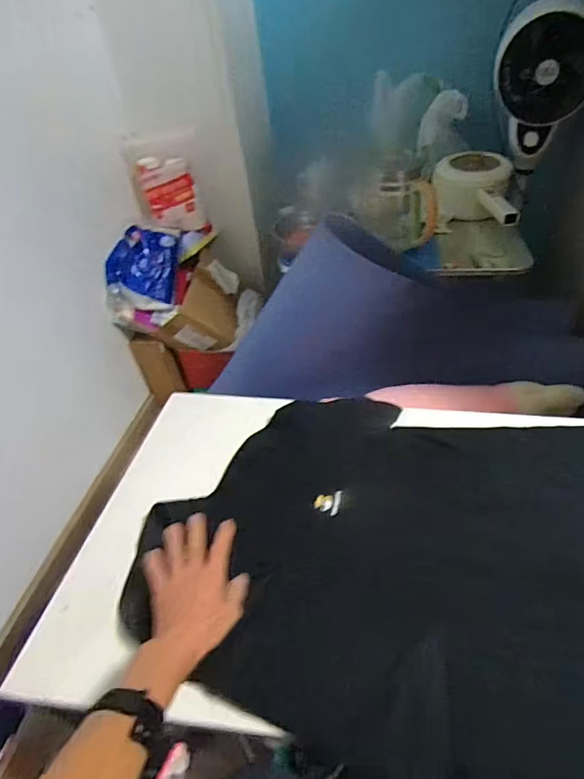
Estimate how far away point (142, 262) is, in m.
1.181
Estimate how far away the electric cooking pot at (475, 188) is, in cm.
113.9
